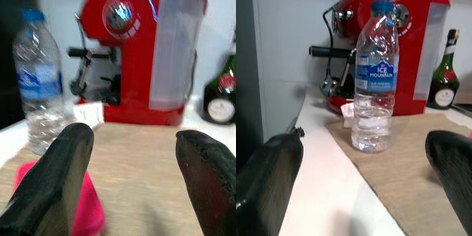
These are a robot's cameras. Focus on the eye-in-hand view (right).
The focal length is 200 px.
does the red coffee machine seen at (421, 54) exceed 0.19 m in distance from the camera
(yes/no)
Yes
Let me know whether the green bottle seen at (444, 73) is farther from the camera than 1 m. (yes/no)
No
How far does the point at (419, 173) lie from the point of view of this shot (metres)? Just the number.
0.268
Please tell me the depth of the point at (415, 138) as seen from the camera. (in metres) Just the number.
0.382
please estimate depth for the point at (416, 69)
(in metres) Just the number.
0.472
